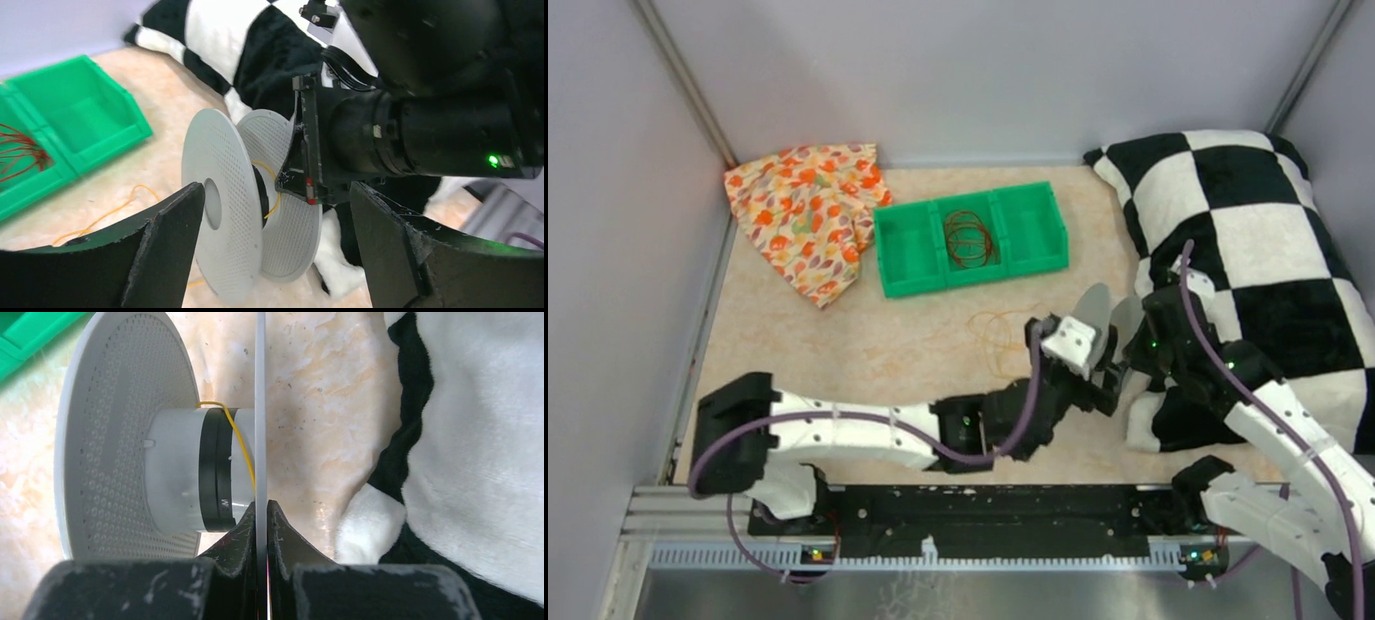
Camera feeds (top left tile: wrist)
Sideways adjustment for the spool seen at (221, 205) (mm)? 52 millimetres to the left
Give me the range from the camera to the spool seen at (221, 205). (in mm) 262 millimetres
